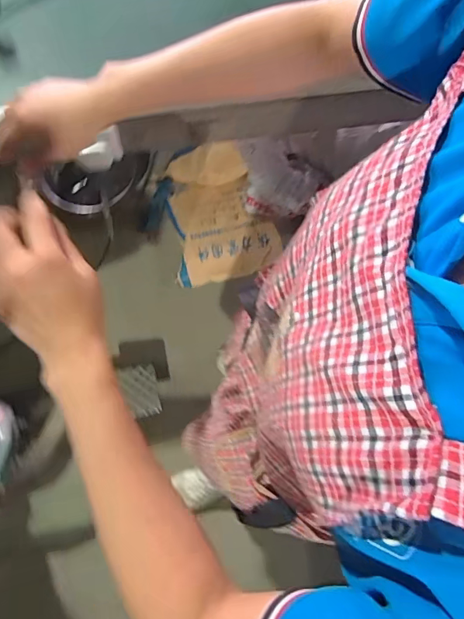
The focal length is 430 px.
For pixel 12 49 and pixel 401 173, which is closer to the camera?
pixel 401 173

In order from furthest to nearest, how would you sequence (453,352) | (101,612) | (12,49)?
(101,612)
(12,49)
(453,352)

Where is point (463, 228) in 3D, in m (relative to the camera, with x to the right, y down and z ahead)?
(0.087, -0.033, 0.180)

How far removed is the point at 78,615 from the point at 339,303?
4.639 ft

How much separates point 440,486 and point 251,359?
23.6 centimetres

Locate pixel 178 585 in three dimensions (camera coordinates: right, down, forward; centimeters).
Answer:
(-3.8, 17.5, 28.9)

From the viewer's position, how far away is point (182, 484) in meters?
1.31

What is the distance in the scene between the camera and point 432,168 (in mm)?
224

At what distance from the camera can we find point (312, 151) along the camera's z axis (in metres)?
1.39

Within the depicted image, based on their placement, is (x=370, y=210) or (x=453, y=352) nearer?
(x=453, y=352)

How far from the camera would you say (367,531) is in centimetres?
22.1

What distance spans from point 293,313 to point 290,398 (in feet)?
0.18

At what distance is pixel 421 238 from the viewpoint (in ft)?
0.69

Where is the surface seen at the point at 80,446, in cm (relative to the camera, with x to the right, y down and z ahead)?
(-11.6, 10.2, 32.1)

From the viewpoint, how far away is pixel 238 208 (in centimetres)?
147.5

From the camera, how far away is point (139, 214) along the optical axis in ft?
4.86

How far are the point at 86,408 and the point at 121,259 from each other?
119.4 cm

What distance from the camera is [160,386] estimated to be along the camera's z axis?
4.528ft

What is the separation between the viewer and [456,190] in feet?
0.67

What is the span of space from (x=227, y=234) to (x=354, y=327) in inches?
48.57

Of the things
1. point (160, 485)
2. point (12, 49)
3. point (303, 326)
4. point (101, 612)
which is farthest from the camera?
point (101, 612)

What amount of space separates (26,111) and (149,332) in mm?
1111

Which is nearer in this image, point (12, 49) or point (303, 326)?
point (303, 326)
